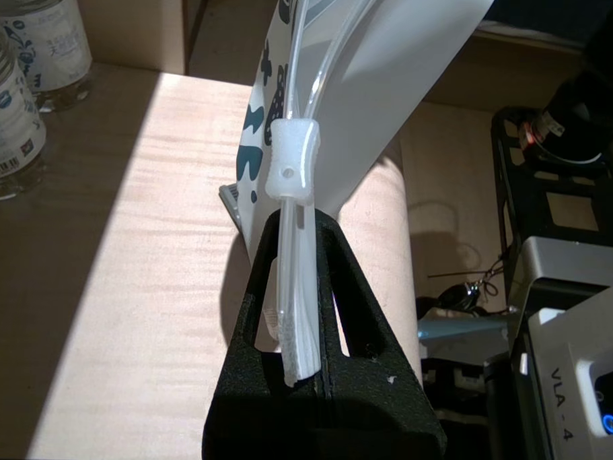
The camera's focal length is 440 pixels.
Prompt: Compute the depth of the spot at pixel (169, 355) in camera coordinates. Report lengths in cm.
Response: 23.6

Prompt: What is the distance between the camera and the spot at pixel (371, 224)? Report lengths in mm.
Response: 302

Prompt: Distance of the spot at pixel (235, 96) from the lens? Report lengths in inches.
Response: 13.9

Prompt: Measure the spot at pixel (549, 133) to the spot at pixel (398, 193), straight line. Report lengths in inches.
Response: 12.4

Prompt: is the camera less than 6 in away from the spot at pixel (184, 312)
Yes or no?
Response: no

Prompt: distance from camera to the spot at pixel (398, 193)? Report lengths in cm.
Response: 33.0

